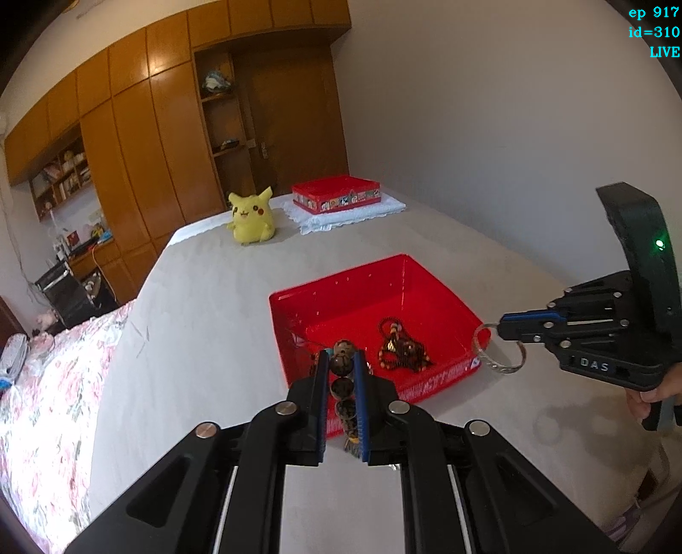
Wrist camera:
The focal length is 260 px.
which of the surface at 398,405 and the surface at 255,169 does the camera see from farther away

The surface at 255,169

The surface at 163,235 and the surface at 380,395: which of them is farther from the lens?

The surface at 163,235

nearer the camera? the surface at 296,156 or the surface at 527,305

The surface at 527,305

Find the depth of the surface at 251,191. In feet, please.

7 feet

